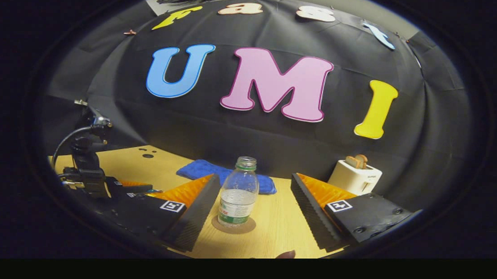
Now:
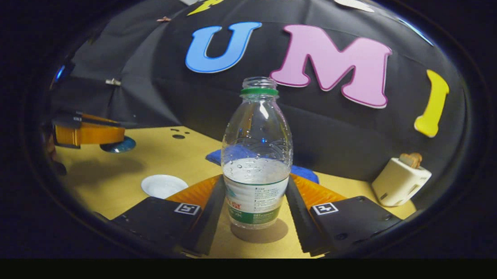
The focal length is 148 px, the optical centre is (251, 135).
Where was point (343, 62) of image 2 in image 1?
[284, 85]
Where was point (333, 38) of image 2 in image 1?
[277, 60]
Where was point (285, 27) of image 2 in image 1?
[236, 51]
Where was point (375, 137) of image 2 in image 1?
[318, 146]
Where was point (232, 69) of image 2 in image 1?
[187, 95]
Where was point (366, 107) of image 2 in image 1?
[304, 122]
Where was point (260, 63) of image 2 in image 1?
[212, 88]
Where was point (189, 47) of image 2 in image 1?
[149, 69]
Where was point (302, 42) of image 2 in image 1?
[249, 66]
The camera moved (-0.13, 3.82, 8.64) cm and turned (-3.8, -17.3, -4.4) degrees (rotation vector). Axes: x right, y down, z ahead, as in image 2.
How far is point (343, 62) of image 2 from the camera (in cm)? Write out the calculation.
Match in image 1: (284, 85)
Lens distortion: too large to triangulate
Estimated depth: about 38.7 cm
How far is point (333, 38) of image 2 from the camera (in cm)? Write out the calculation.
Match in image 1: (277, 60)
Lens distortion: too large to triangulate
Estimated depth: about 37.1 cm
